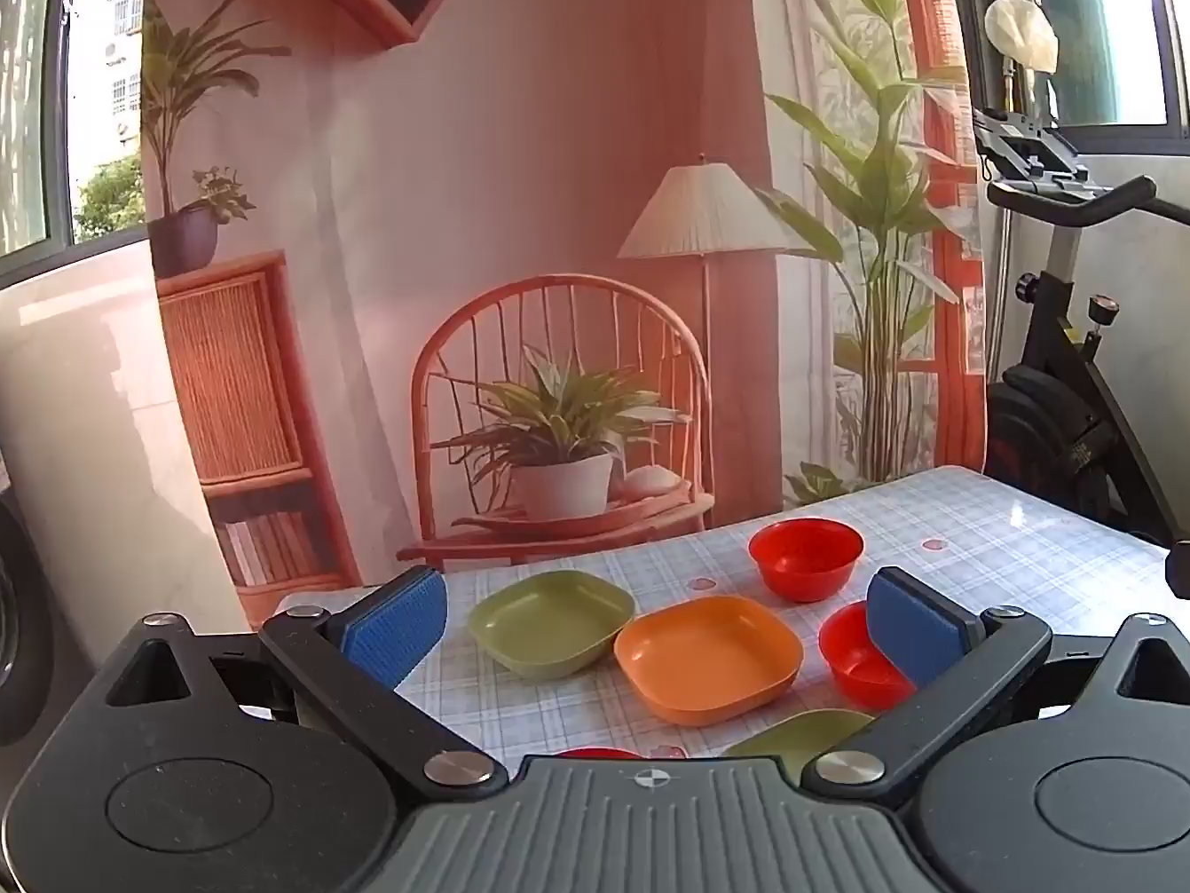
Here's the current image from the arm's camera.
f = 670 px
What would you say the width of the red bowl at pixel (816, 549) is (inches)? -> The red bowl at pixel (816, 549): about 4.3 in.
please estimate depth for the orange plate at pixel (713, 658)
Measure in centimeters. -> 57.5 cm, roughly.
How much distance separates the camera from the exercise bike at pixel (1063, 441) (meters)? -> Approximately 1.014 m.
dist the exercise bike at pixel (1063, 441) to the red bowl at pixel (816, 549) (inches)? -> roughly 25.0 in
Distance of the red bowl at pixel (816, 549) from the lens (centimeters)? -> The depth is 70.7 cm.
